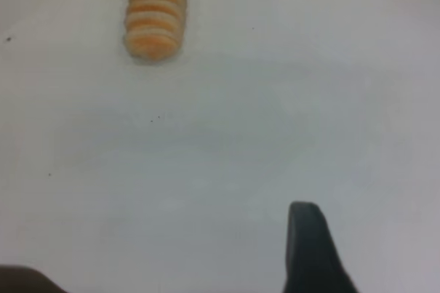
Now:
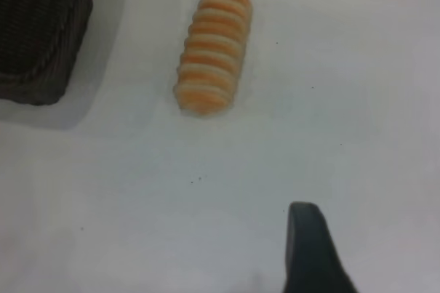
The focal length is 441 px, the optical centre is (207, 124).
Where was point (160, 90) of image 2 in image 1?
[112, 47]
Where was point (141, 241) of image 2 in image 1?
[109, 178]
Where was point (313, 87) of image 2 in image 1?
[253, 29]
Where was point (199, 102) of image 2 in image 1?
[149, 46]
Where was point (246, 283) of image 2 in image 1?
[214, 201]
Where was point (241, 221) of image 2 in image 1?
[203, 149]
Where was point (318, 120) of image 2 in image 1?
[262, 55]
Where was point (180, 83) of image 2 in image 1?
[128, 32]
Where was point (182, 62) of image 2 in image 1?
[128, 14]
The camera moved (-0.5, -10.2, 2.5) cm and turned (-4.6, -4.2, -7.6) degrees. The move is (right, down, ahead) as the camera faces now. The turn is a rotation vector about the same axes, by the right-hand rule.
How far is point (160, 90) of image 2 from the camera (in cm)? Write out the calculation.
Match in image 1: (112, 47)
Lens distortion: small
With the camera's turn undone = (112, 47) rotated by (4.6, 4.2, 7.6) degrees = (157, 1)
Shift in y = 1 - 90 = -89 px
Pixels from centre = 1 - 124 = -123 px
Depth = (focal length * move down - pixels from centre * move ahead) / shift = (441 * (-10.2) - (-123) * 2.5) / (-89) = (-4498.2 - (-307.5)) / (-89) = -4190.7 / (-89) = 47.1 cm
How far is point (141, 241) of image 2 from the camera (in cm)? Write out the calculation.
Match in image 1: (109, 178)
Lens distortion: small
With the camera's turn undone = (109, 178) rotated by (4.6, 4.2, 7.6) degrees = (139, 131)
Shift in y = 131 - 241 = -110 px
Pixels from centre = 131 - 124 = 7 px
Depth = (focal length * move down - pixels from centre * move ahead) / shift = (441 * (-10.2) - 7 * 2.5) / (-110) = (-4498.2 - 17.5) / (-110) = -4515.7 / (-110) = 41.1 cm
